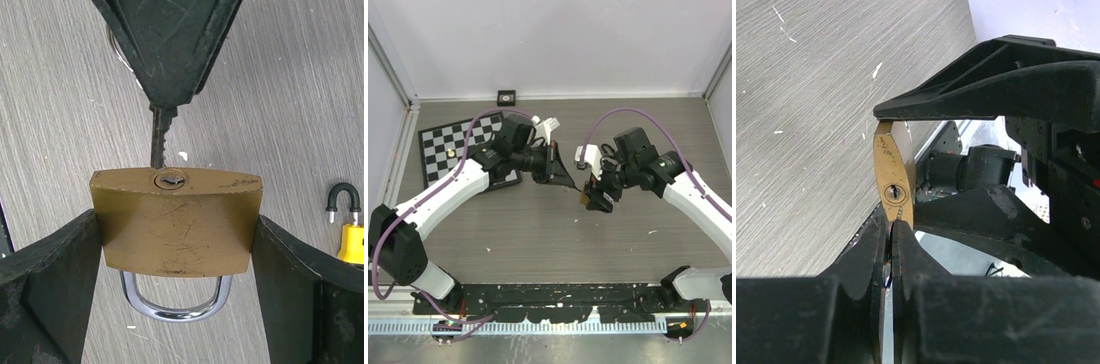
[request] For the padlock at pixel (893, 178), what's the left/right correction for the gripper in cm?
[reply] 0.3 cm to the right.
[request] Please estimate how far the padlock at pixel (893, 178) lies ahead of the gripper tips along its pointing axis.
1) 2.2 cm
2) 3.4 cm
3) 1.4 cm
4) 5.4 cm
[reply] 2
